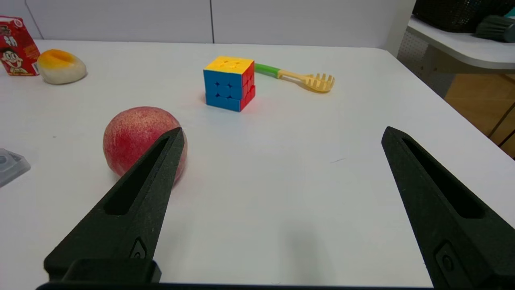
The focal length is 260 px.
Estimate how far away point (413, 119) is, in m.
0.362
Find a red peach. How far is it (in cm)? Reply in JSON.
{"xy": [139, 138], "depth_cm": 21.5}
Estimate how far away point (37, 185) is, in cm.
25.2
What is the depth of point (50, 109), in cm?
36.7
